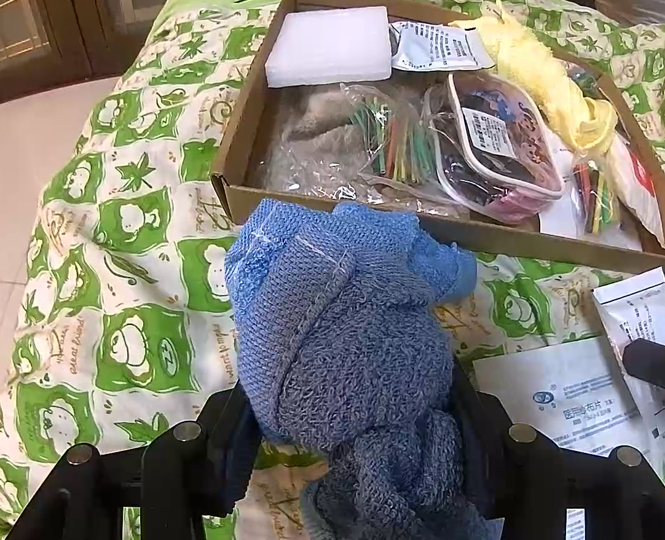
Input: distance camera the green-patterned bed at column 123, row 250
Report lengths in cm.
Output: 16.5
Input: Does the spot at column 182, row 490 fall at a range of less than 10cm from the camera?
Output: Yes.
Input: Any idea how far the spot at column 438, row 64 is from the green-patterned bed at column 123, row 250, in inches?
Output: 7.9
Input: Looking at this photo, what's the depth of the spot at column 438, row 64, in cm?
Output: 19.4
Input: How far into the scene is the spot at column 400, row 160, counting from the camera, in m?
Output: 0.165
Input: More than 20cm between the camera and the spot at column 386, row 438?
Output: No.
